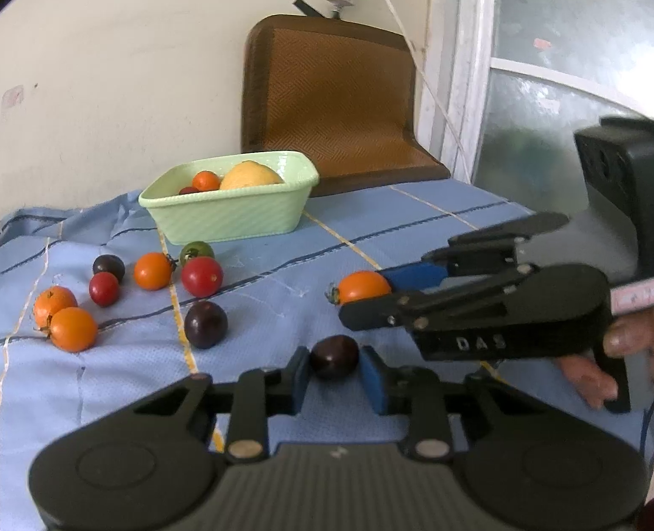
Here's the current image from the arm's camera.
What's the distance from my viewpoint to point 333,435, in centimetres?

The depth is 13.0 centimetres.

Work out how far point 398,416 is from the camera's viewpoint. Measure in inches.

5.5 inches from the camera.

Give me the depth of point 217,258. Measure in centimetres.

Its depth is about 25.5 centimetres.

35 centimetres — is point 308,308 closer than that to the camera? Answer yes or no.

Yes

